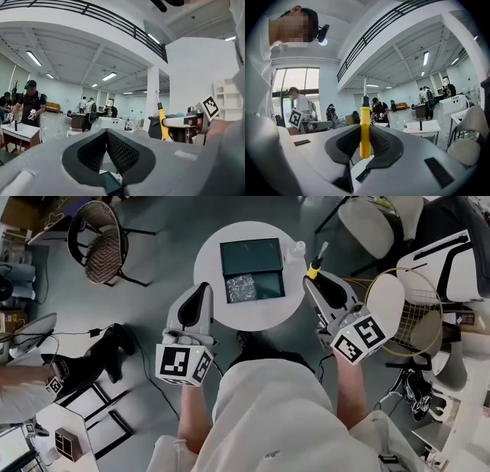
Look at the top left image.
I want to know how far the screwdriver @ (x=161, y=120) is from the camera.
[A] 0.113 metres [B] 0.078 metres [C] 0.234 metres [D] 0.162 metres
[C] 0.234 metres

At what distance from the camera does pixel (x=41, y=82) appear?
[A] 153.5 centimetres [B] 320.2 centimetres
[B] 320.2 centimetres

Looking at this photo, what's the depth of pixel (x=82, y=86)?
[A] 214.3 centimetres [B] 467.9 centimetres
[B] 467.9 centimetres

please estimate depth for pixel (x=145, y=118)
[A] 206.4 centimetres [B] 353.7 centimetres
[A] 206.4 centimetres

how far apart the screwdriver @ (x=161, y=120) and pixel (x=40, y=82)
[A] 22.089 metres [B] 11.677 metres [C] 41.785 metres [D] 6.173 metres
[D] 6.173 metres

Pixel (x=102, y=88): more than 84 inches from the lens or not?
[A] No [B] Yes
[B] Yes

